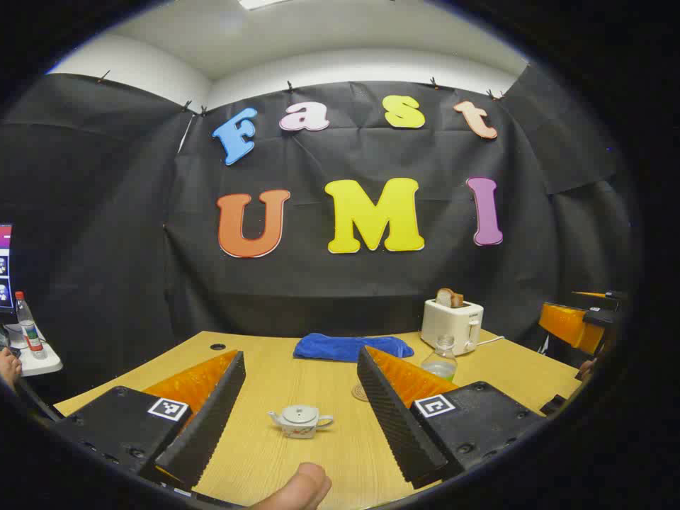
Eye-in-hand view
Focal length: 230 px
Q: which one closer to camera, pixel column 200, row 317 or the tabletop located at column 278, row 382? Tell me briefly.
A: I'd say the tabletop located at column 278, row 382.
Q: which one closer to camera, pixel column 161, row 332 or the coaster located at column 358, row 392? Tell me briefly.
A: I'd say the coaster located at column 358, row 392.
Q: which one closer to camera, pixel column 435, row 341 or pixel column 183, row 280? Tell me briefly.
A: I'd say pixel column 435, row 341.
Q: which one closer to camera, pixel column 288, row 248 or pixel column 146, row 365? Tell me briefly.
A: I'd say pixel column 146, row 365.
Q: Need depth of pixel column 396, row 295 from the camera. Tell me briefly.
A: Looks like 0.734 m.
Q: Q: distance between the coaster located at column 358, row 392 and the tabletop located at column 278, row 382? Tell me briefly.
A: Close to 0.186 m.
